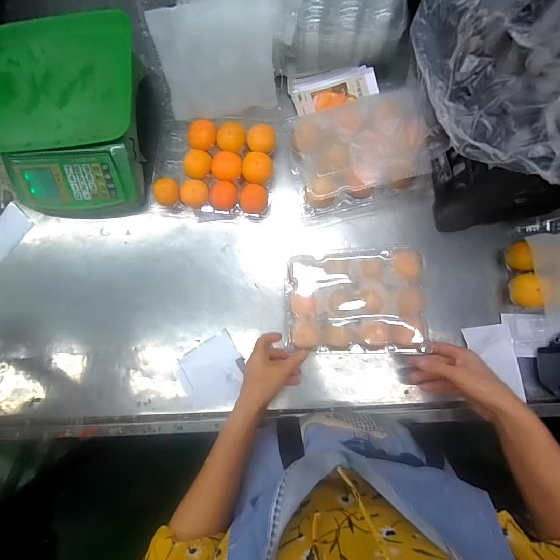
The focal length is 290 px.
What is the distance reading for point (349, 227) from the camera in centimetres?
52.9

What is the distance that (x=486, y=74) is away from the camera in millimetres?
348

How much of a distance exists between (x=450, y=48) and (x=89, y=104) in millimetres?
512

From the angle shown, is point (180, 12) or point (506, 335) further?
point (506, 335)

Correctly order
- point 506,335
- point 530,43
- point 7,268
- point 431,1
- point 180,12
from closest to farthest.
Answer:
point 530,43 → point 431,1 → point 180,12 → point 506,335 → point 7,268

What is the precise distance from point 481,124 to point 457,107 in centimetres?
3.9

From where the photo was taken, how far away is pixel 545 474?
330 mm

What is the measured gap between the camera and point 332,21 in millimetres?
471

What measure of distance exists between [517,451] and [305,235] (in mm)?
401

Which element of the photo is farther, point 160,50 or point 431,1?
point 160,50

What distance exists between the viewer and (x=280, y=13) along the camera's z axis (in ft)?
1.423

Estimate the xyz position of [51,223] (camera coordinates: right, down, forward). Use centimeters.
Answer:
(-45.2, -11.0, 54.9)

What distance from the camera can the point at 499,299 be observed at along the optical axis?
1.622 ft

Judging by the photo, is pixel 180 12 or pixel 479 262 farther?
pixel 479 262

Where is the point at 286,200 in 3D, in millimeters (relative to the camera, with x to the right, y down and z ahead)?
(9, -144, 548)

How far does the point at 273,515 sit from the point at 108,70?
0.631 metres

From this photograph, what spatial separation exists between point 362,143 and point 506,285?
32.0cm

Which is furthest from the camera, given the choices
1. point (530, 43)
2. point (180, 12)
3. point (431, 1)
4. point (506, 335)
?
point (506, 335)

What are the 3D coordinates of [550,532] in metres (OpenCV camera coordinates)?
(0.277, 0.261, 0.314)

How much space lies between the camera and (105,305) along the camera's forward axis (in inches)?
20.66

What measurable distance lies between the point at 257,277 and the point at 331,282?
0.438 ft

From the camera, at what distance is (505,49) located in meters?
0.331

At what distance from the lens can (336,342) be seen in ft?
1.513
